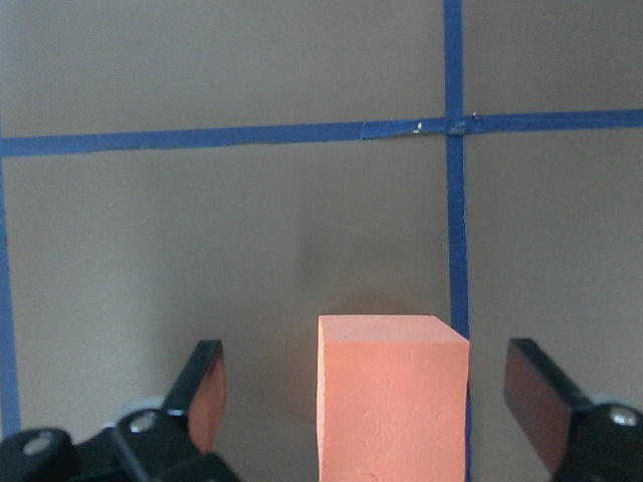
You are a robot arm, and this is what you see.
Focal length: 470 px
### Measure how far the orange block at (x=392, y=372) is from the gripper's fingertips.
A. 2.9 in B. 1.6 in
B.

